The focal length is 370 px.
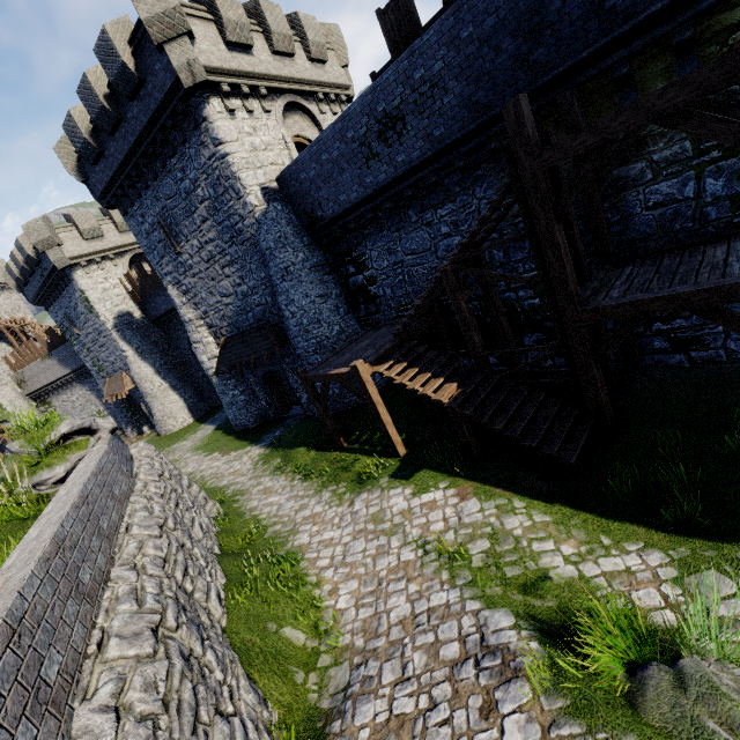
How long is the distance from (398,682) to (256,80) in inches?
777

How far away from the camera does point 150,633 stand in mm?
4273

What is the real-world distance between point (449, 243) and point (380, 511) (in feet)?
28.9

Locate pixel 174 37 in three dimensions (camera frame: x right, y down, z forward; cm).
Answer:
(-667, -1131, 1259)

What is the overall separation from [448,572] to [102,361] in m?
34.9

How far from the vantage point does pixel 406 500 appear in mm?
9141

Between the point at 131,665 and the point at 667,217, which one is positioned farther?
the point at 667,217

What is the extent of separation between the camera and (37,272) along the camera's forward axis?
1104 inches

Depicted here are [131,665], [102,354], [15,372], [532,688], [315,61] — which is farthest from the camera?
[15,372]

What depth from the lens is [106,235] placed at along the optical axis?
91.4 ft

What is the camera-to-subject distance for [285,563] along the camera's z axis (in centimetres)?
791

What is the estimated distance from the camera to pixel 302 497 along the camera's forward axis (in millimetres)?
11812

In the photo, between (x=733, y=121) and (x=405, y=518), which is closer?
(x=733, y=121)

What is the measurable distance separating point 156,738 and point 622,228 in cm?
1225

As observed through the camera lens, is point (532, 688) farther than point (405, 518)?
No

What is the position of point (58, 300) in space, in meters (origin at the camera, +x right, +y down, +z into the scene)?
(-25.16, -5.65, 29.88)

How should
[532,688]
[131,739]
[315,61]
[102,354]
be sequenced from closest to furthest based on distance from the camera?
1. [131,739]
2. [532,688]
3. [315,61]
4. [102,354]

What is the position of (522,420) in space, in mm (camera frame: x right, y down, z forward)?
(3519, 1164, 8562)

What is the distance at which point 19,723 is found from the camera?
8.97 ft

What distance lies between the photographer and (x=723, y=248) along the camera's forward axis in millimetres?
7379

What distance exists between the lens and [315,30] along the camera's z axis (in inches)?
693

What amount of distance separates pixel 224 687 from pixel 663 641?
528 cm

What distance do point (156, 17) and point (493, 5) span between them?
11.1 metres
